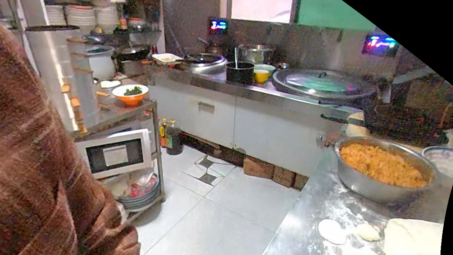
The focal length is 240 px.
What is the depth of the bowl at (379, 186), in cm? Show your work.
Edges: (335, 151), (435, 178)
Real size ≈ 35.8 cm
Size in the image = √((435 - 335)² + (178 - 151)²) = 104 px
Distance = focal length · real size / size in the image = 240 · 35.8 / 104 = 82.6 cm
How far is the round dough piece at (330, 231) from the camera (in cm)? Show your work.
Edges: (318, 223), (346, 239)
Real size ≈ 8.5 cm
Size in the image = √((346 - 318)² + (239 - 223)²) = 32 px
Distance = focal length · real size / size in the image = 240 · 8.5 / 32 = 63.8 cm
